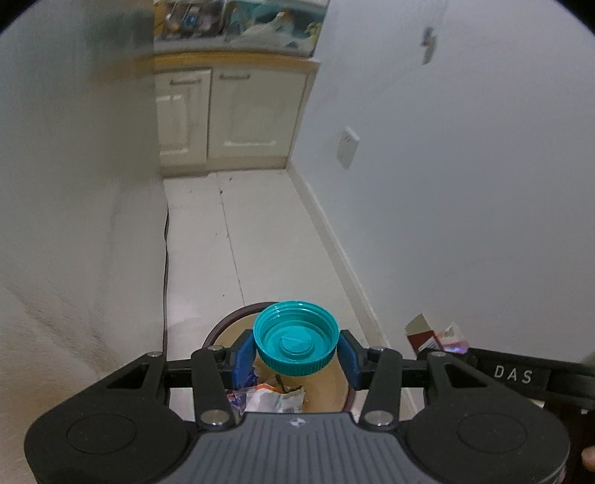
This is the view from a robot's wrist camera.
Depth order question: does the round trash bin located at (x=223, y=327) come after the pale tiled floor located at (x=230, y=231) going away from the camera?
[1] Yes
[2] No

2

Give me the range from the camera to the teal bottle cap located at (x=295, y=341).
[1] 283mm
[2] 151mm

2

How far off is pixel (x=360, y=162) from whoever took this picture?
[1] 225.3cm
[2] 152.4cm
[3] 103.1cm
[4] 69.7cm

4

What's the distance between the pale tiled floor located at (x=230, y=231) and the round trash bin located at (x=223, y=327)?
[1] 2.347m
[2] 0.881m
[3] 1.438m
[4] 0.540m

4

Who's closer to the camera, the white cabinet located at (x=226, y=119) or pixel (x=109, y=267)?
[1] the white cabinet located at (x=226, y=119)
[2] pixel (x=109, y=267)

2

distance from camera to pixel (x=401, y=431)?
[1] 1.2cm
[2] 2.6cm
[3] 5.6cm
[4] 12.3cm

3

